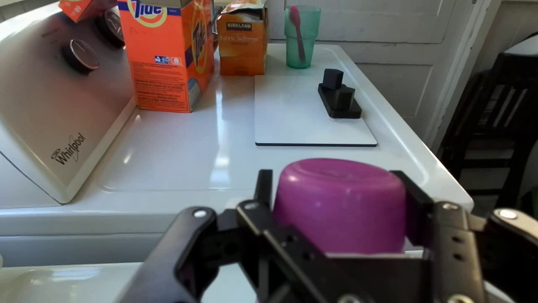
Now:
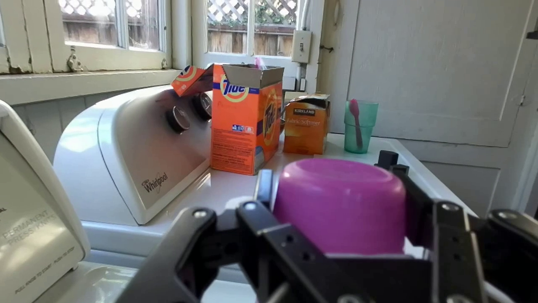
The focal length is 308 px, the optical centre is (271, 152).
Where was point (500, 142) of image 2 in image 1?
[435, 38]
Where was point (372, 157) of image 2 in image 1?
[316, 73]
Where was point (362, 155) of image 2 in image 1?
[305, 70]
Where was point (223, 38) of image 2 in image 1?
out of view
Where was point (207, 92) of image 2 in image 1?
[113, 9]
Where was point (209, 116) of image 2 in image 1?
[122, 42]
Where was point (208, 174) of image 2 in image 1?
[137, 116]
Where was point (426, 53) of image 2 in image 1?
out of view
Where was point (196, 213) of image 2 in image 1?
on the gripper
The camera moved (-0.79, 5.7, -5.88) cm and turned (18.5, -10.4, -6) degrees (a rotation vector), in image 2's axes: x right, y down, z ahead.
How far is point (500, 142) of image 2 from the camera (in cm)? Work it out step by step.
Match in image 1: (435, 38)
Lens distortion: small
With the camera's turn undone = (435, 38) rotated by (-18.5, 10.4, 6) degrees = (510, 157)
Shift in y = 157 - 142 = 15 px
Pixels from centre = 157 - 152 = 5 px
Depth = (focal length * move down - pixels from centre * move ahead) / shift = (308 * 5.7 - 5 * (-5.88)) / 15 = (1755.6 - (-29.4)) / 15 = 1785 / 15 = 119.0 cm
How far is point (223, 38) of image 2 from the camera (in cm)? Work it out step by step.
Match in image 1: out of view, so can't triangulate
Depth by eye ~ 130.0 cm
